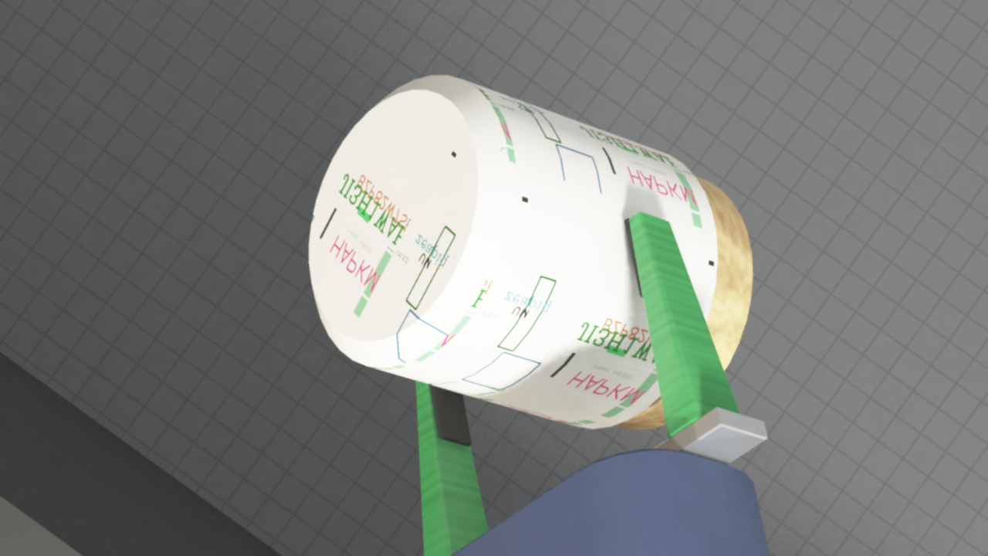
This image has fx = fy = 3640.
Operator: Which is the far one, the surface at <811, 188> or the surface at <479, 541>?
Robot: surface at <811, 188>
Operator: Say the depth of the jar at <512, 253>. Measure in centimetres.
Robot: 99
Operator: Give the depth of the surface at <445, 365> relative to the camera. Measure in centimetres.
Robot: 101
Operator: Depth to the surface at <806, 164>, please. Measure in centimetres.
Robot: 197
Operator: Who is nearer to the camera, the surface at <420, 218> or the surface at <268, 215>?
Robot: surface at <420, 218>
